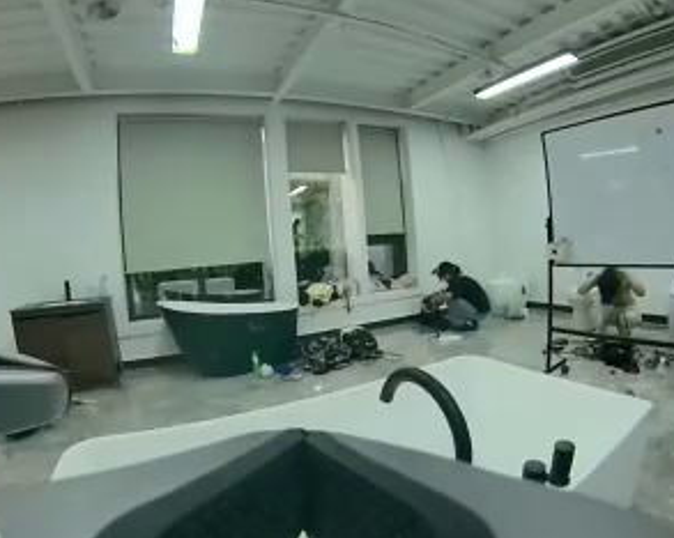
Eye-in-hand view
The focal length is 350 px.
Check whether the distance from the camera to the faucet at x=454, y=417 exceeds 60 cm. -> No.
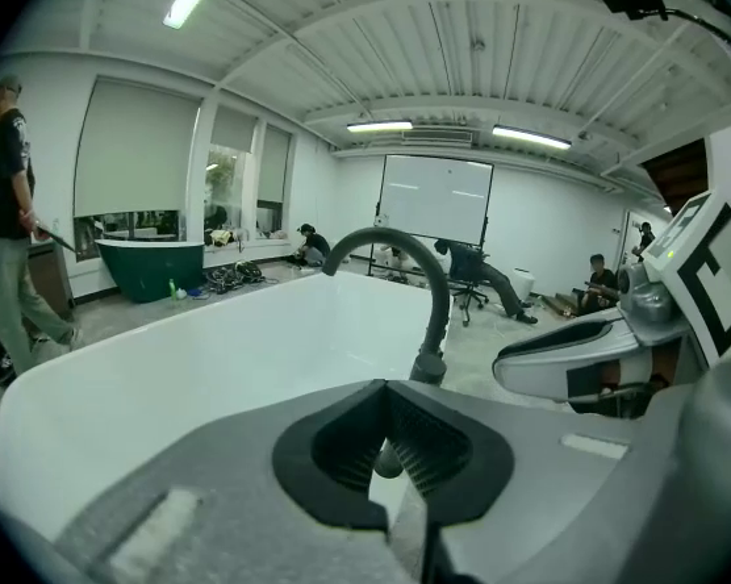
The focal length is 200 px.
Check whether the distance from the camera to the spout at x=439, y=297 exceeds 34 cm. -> No.
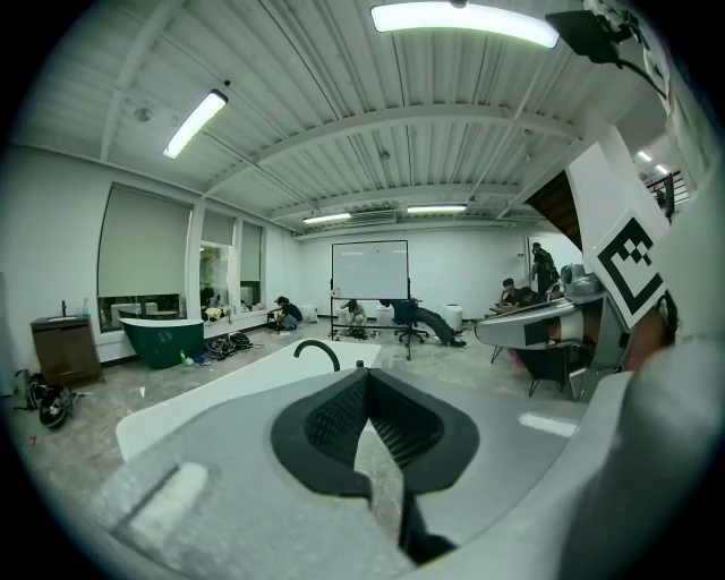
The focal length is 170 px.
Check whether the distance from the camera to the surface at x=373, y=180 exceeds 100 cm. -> Yes.
